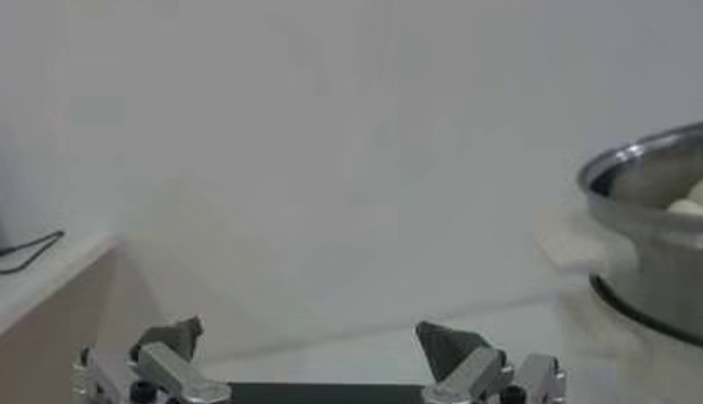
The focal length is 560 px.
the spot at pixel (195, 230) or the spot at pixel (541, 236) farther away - The spot at pixel (195, 230).
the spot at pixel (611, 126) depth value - 676 mm.
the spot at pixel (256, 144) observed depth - 676 mm.
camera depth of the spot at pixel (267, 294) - 719 mm.
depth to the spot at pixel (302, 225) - 699 mm.
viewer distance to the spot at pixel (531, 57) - 657 mm.
